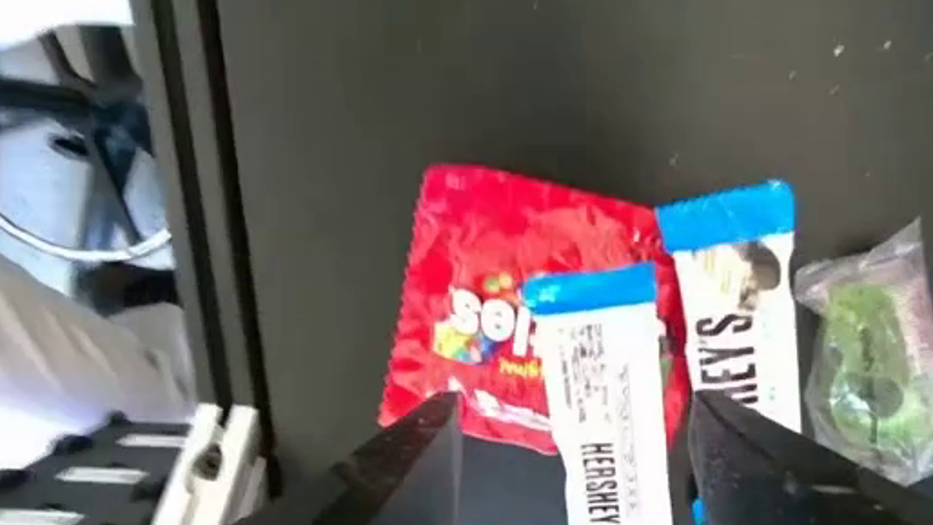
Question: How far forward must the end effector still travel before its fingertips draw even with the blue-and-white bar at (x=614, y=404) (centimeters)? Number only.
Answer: 4.3

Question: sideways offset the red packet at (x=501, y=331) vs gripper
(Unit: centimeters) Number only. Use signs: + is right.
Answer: -1.8

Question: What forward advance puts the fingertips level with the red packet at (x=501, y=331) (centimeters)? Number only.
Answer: 5.2

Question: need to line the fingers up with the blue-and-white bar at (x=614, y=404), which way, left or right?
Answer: right

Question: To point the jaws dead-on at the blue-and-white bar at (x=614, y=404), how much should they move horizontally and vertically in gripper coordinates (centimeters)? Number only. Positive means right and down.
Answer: 1.2, 2.1

